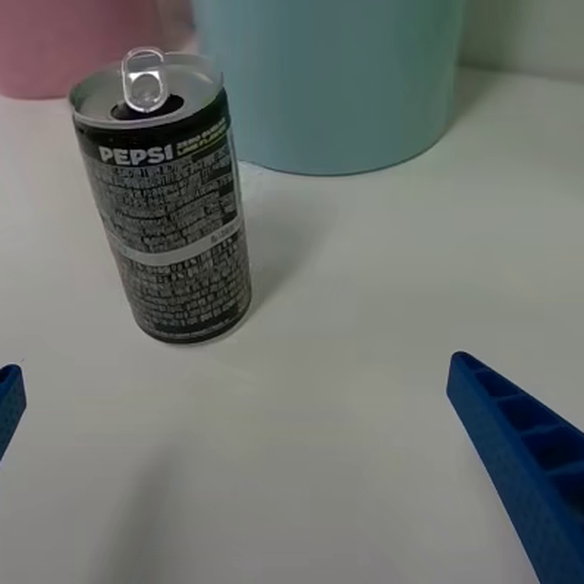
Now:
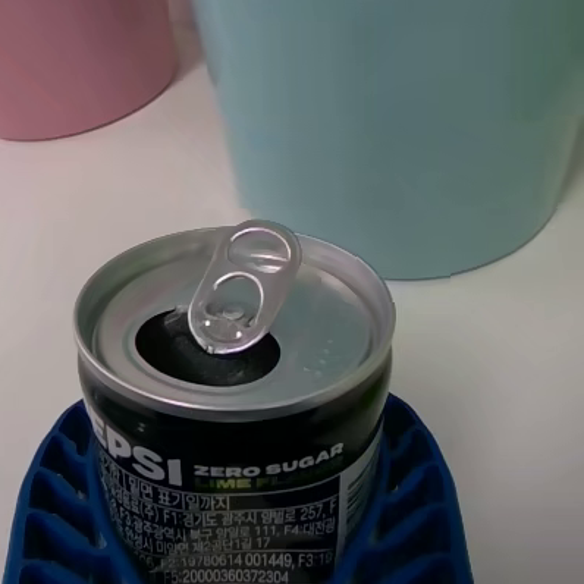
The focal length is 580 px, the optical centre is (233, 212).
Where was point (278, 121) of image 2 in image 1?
[244, 50]
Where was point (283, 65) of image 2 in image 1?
[249, 6]
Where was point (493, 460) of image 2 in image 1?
[386, 263]
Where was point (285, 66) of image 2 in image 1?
[250, 7]
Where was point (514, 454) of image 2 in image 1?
[400, 260]
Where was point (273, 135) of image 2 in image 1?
[241, 62]
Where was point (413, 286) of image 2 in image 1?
[339, 178]
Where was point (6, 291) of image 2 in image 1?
[32, 191]
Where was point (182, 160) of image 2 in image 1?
hidden
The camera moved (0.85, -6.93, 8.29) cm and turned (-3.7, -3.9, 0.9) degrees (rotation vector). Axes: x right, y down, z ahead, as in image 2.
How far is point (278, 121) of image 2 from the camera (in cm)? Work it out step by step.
In image 1: (244, 50)
Lens distortion: small
Without the rotation = (244, 50) rotated by (3.7, 3.9, -0.9) degrees = (281, 8)
Disparity in y = 8 − 121 = -113 px
Pixels from centre = 8 − 212 = -204 px
Depth = (focal length × move down − pixels from centre × move ahead) ÷ disparity = (580 × (-6.93) − (-204) × 8.29) ÷ (-113) = (-4019.4 − (-1691.16)) ÷ (-113) = -2328.24 ÷ (-113) = 20.6 cm
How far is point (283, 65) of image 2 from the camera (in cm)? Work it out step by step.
In image 1: (249, 6)
Lens distortion: small
Without the rotation = (249, 6) rotated by (3.7, 3.9, -0.9) degrees = (286, -39)
Disparity in y = -39 − 65 = -104 px
Pixels from centre = -39 − 212 = -251 px
Depth = (focal length × move down − pixels from centre × move ahead) ÷ disparity = (580 × (-6.93) − (-251) × 8.29) ÷ (-104) = (-4019.4 − (-2080.79)) ÷ (-104) = -1938.61 ÷ (-104) = 18.6 cm
